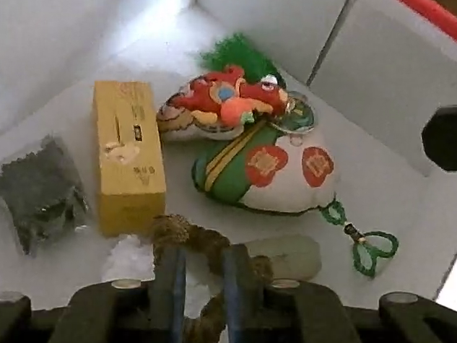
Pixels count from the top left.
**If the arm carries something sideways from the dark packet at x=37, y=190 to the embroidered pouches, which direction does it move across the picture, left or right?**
Right

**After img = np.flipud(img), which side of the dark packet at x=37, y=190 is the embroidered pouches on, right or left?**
Right

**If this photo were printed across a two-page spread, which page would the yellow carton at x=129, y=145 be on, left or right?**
Left

